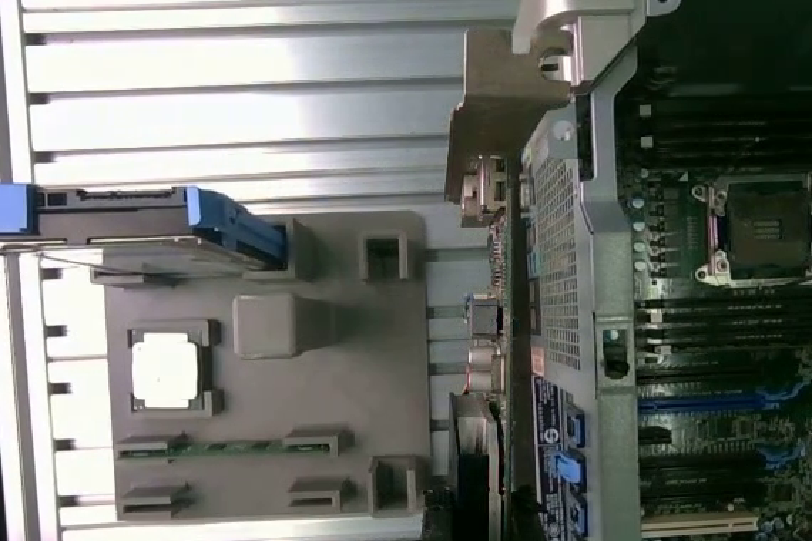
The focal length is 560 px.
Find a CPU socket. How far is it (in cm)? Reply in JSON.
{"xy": [764, 219], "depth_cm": 37.8}
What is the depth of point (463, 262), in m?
0.394
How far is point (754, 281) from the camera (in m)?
0.379
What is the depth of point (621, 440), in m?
0.230
